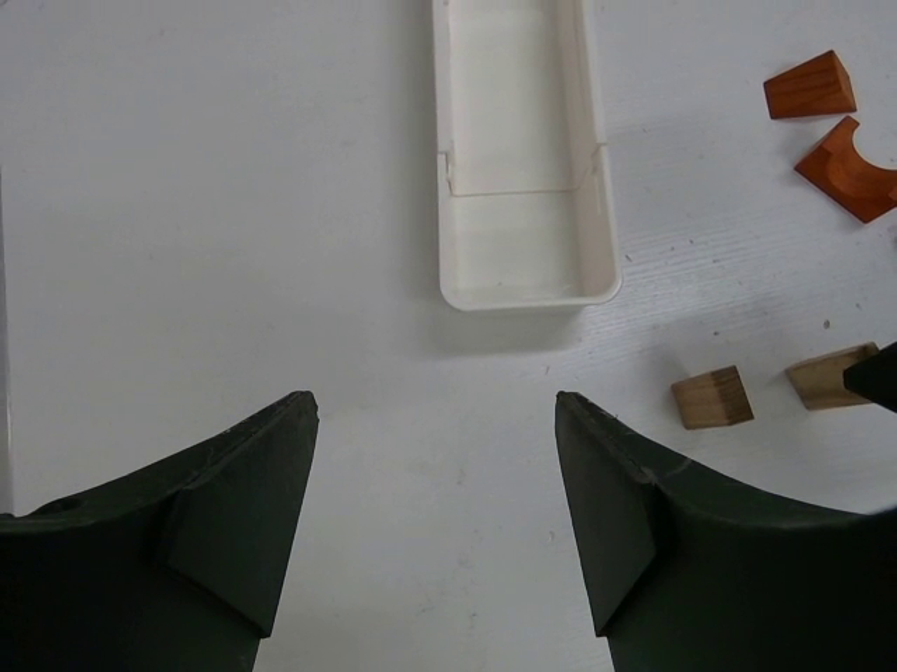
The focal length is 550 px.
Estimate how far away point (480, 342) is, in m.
0.352
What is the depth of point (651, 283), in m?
0.356
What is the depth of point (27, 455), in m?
0.347
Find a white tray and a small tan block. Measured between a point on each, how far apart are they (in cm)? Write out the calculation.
White tray: pixel (527, 231), depth: about 36.3 cm
Small tan block: pixel (711, 399), depth: about 29.2 cm
Offset in the image plane: about 13.7 cm
Depth offset = 36.3 - 29.2 = 7.1 cm
Total distance = sqrt(offset in the image plane^2 + depth offset^2) = sqrt(13.7^2 + 7.1^2) = 15.4 cm
